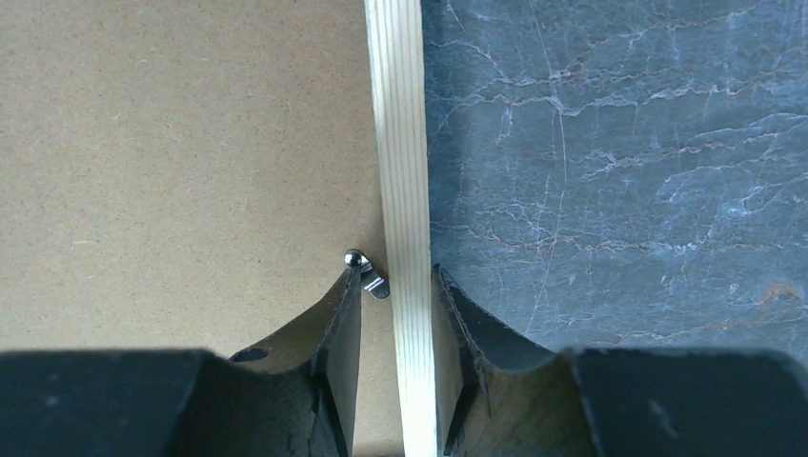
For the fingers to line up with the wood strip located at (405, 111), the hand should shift 0.3 centimetres right.
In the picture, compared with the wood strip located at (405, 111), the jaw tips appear lower.
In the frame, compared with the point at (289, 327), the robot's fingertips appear higher.
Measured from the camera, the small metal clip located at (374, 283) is 15.6 centimetres away.
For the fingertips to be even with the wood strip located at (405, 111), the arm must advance 2.7 centimetres.
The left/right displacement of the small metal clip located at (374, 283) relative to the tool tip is 0.9 centimetres left.
